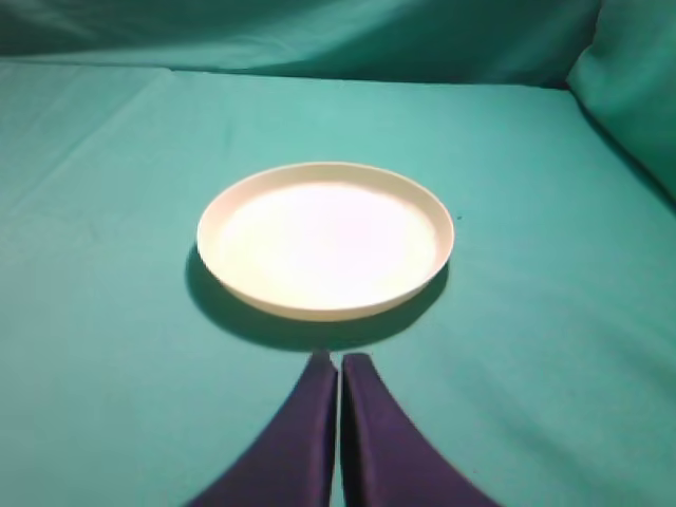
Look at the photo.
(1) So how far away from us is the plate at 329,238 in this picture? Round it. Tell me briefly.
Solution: It's about 40cm away.
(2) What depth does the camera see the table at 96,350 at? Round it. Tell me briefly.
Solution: It's roughly 31cm from the lens.
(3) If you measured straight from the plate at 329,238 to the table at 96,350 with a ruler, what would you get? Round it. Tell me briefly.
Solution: Close to 17cm.
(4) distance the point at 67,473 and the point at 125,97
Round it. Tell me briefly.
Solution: The distance is about 49cm.
